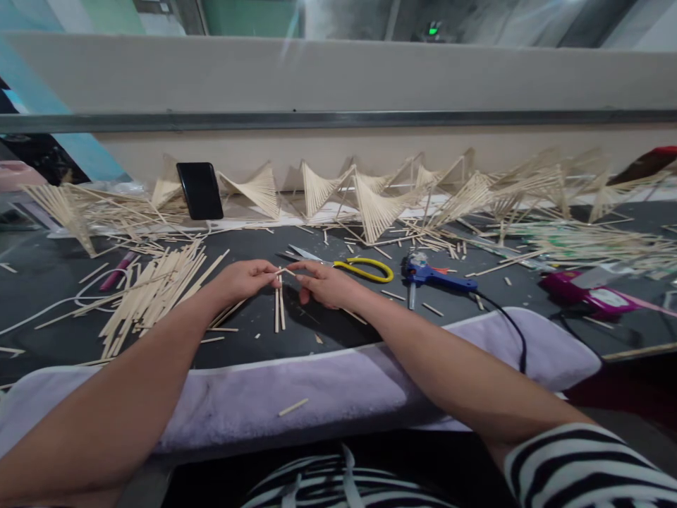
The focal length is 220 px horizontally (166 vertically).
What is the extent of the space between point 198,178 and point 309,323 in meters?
0.46

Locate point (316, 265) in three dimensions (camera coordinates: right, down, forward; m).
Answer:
(-0.035, 0.023, 0.332)

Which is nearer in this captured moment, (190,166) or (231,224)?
(190,166)

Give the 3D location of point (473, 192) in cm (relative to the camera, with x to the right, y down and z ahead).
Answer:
(30.0, -18.5, 56.2)

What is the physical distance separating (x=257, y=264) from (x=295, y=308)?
0.11m

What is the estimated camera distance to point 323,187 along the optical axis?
562 mm

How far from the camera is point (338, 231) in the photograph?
551mm

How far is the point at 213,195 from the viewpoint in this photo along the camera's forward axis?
47.1 cm

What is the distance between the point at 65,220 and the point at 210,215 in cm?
26.0

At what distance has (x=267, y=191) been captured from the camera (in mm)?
531

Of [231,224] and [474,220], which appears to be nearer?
[231,224]

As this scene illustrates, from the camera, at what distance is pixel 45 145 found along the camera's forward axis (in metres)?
1.45

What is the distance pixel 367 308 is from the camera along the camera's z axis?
0.29m

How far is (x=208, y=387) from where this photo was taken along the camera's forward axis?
0.23 meters

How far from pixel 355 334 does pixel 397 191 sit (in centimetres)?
64.9

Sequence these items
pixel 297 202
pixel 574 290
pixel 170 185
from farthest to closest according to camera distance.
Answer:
pixel 297 202, pixel 170 185, pixel 574 290

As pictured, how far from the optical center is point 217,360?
268mm

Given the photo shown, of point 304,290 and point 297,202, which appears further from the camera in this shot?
point 297,202

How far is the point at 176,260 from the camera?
40.3cm

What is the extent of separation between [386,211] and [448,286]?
0.23m

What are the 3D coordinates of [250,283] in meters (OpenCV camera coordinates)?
(-0.120, 0.054, 0.287)

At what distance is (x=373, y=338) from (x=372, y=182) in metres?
0.52

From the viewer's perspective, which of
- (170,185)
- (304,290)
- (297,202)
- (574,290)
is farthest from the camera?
(297,202)
